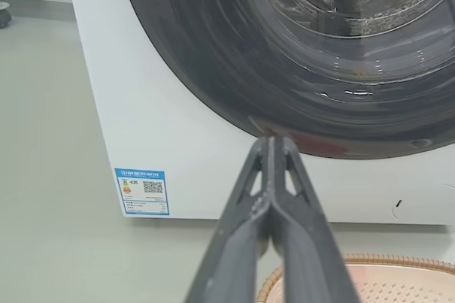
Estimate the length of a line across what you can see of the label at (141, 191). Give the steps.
Actual size ≈ 7.1 cm
Edges: (119, 191), (166, 192)
Apparent size = √((166 - 119)² + (192 - 191)²) = 47 px
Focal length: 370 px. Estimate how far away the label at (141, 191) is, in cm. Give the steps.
Depth = focal length × actual size / apparent size = 370 × 7.1 / 47 = 55.9 cm
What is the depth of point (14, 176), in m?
0.652
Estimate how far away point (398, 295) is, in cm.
50.3
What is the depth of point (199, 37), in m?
0.367
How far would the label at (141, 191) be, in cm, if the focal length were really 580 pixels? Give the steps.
Depth = focal length × actual size / apparent size = 580 × 7.1 / 47 = 87.6 cm
